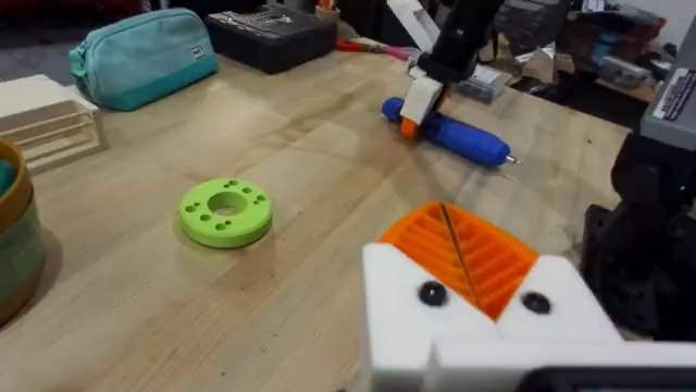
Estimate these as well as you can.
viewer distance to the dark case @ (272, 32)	71.0 centimetres
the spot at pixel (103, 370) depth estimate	26.7 centimetres
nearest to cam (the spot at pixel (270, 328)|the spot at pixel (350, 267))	The spot at pixel (270, 328)
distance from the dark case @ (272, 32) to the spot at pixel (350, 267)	51.0 centimetres
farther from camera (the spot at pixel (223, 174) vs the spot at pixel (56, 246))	The spot at pixel (223, 174)
